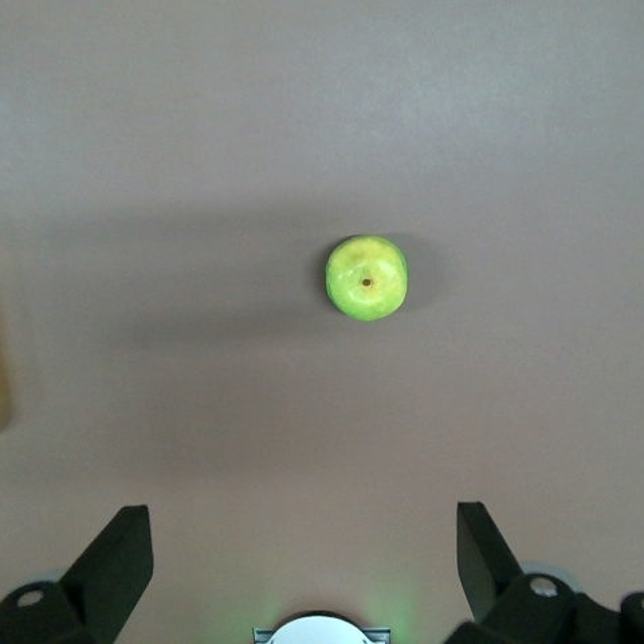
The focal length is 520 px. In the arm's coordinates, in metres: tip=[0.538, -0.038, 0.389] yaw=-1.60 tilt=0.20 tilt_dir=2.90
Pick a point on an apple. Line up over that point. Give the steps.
Apple: at (366, 278)
Where the gripper would land: (338, 278)
Gap right in the picture ≈ 0.027 m
Gap up in the picture ≈ 0.000 m
Picture right, in the arm's axes = (cos(yaw), sin(yaw)) = (cos(-1.60), sin(-1.60)) = (-0.029, -1.000)
Picture up, in the arm's axes = (-sin(yaw), cos(yaw)) = (1.000, -0.029)
Move = gap right × picture right + gap up × picture up = 0.027 × (-0.029, -1.000) + 0.000 × (1.000, -0.029) = (-0.001, -0.027) m
Goal = tip + move = (0.538, -0.038) + (-0.001, -0.027) = (0.537, -0.065) m
Length of the move = √((-0.001)² + (-0.027)²) = 0.027 m
Lined up already (within 0.02 m)? 0.027 ≥ 0.02, so no
